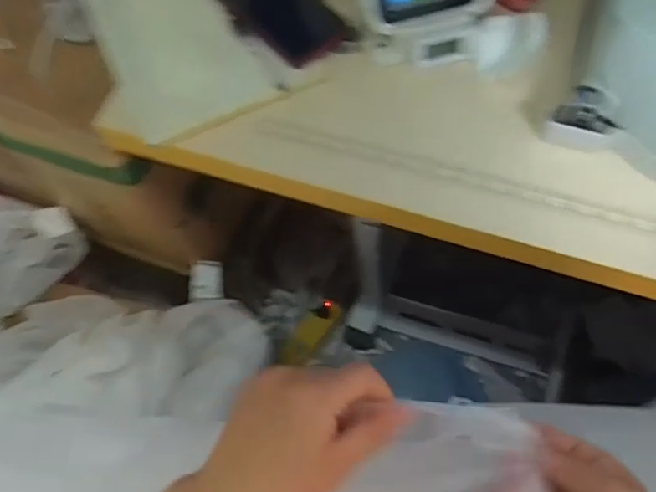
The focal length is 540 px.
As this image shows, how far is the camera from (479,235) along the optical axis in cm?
48.7

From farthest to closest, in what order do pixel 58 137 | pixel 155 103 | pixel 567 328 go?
pixel 567 328, pixel 58 137, pixel 155 103

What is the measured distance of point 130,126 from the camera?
0.54 m

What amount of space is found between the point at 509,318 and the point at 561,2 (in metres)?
0.79

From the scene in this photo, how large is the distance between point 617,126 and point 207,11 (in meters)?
0.43

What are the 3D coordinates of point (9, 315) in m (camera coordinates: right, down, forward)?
(-0.501, 0.110, 0.898)

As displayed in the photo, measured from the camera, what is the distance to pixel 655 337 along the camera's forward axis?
0.84m

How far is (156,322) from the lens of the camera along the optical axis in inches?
29.44

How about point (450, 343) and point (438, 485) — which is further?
point (450, 343)

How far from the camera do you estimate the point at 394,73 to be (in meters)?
0.56

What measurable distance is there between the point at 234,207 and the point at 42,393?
0.36 meters

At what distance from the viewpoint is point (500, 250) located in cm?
48.1

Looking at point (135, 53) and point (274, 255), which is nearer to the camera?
point (135, 53)

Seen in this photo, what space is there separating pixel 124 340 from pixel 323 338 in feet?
1.77

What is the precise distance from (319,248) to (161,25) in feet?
2.12

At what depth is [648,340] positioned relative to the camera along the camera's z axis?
2.788 feet

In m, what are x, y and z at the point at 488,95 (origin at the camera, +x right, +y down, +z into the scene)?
(0.164, -0.153, 0.547)

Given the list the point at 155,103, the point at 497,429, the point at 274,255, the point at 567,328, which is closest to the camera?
the point at 497,429

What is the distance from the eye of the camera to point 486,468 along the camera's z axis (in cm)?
31.7

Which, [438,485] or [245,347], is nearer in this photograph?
[438,485]

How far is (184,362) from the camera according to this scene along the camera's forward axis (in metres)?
0.77

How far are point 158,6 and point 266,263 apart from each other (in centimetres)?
68.3

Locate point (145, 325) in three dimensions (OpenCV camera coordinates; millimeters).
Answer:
(-238, 104, 732)
